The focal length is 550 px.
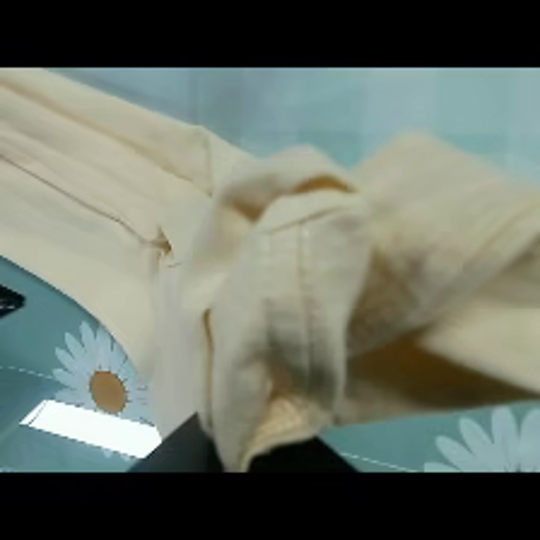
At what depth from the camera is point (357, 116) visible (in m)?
0.329

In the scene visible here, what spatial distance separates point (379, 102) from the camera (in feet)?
1.055

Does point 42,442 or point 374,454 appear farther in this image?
point 42,442

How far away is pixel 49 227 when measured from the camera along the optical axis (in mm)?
437

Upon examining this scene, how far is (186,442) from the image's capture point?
0.482 feet

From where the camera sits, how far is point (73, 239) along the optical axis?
1.425 feet

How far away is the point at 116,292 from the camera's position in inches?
16.83

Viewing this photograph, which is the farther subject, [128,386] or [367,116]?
[128,386]

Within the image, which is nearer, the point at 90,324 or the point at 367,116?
the point at 367,116

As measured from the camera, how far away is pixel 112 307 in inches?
16.86

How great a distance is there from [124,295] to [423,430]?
0.235m

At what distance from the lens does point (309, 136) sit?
0.343 meters

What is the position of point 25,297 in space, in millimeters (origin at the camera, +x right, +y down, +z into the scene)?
(-179, -2, 475)

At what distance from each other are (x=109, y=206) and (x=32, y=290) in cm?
11.9

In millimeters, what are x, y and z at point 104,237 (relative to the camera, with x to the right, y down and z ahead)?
(-98, -48, 421)

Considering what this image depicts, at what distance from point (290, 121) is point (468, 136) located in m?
0.104

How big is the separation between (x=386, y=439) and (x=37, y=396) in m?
0.311

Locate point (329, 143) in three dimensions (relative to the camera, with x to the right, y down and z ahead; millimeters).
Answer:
(58, -96, 339)

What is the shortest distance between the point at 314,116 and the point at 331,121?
0.036 ft

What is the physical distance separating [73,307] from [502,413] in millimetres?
325

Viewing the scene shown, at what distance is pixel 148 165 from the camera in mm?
393
